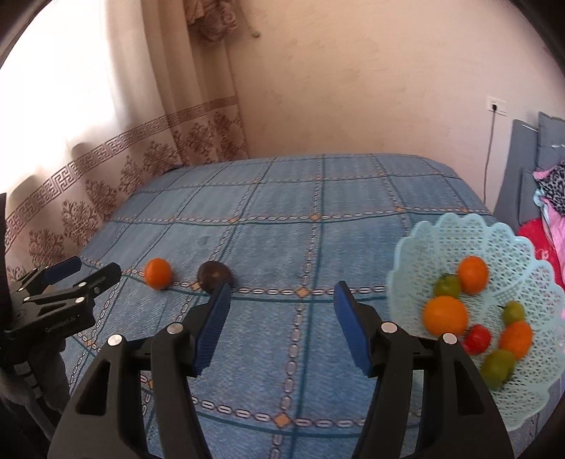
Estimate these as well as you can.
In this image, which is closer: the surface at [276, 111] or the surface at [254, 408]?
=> the surface at [254, 408]
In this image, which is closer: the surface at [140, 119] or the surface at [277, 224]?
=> the surface at [277, 224]
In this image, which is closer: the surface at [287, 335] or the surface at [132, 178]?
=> the surface at [287, 335]
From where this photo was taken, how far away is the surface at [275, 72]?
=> approx. 893 mm
